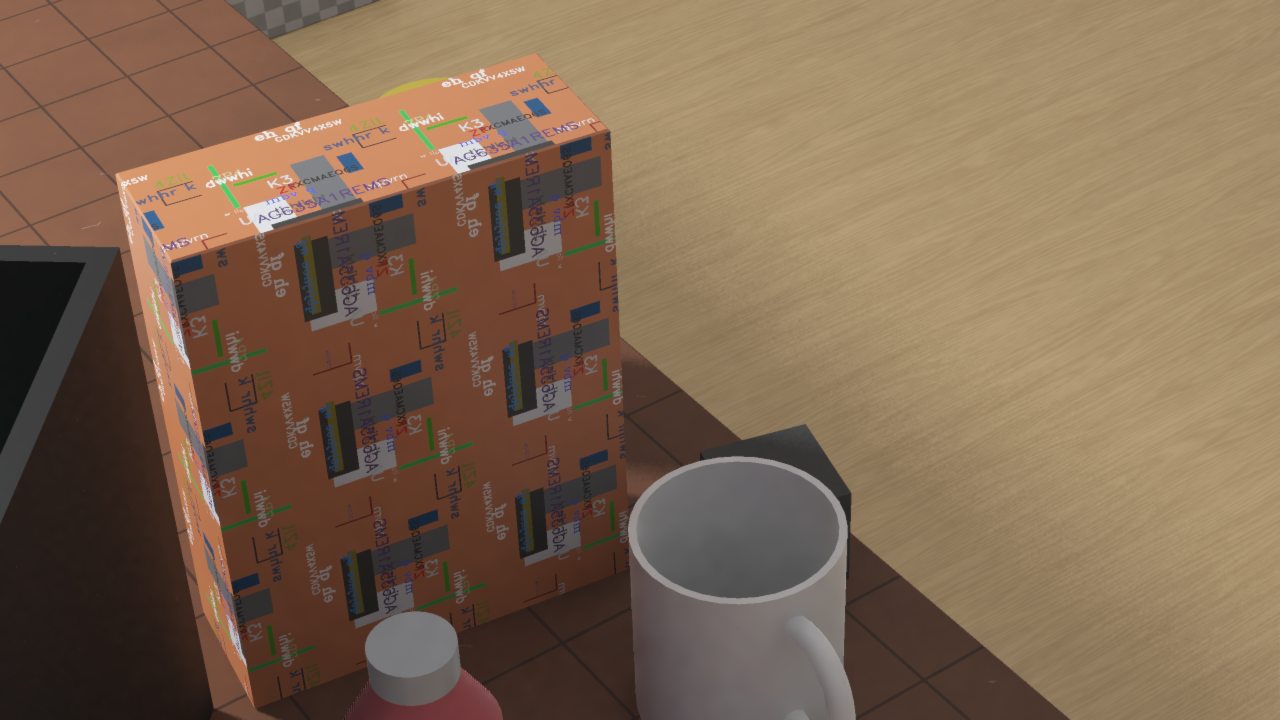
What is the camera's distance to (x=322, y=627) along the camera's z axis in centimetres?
91.6

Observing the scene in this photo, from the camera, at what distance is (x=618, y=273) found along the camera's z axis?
8.012ft

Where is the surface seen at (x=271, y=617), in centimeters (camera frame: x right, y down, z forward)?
(-14.0, 9.8, 90.1)

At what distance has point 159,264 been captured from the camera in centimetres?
81.1

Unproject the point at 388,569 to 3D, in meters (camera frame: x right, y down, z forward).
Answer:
(-0.097, 0.081, 0.915)

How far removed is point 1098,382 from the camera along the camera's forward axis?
7.472 feet

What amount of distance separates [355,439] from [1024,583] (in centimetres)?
128.0

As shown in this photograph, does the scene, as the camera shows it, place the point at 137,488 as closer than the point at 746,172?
Yes

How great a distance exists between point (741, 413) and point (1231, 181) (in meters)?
0.651

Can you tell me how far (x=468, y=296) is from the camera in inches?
33.82

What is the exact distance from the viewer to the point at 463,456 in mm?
901

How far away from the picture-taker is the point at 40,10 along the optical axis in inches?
53.66

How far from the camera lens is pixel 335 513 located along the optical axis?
0.887 m

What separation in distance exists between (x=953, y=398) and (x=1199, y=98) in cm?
61.8

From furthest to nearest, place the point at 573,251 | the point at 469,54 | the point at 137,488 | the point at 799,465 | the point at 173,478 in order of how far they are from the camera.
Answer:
the point at 469,54 > the point at 173,478 > the point at 799,465 > the point at 573,251 > the point at 137,488

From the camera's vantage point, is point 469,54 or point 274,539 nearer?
point 274,539

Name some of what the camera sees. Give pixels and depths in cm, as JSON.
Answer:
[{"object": "box", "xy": [388, 365], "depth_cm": 85.9}]

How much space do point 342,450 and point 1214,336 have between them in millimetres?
1605
